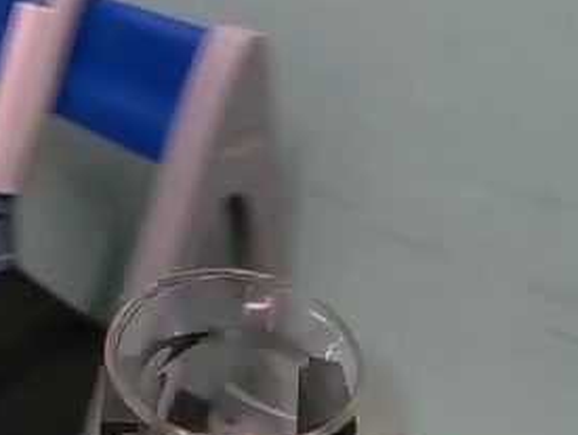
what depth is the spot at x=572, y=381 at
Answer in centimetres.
Approximately 41.5 centimetres.
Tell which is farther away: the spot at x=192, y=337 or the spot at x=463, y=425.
The spot at x=463, y=425.
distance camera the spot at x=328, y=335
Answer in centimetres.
Approximately 16.3 centimetres.
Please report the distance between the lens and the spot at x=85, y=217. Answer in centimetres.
Approximately 62.1 centimetres.
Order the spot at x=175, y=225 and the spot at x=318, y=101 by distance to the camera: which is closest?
The spot at x=175, y=225.
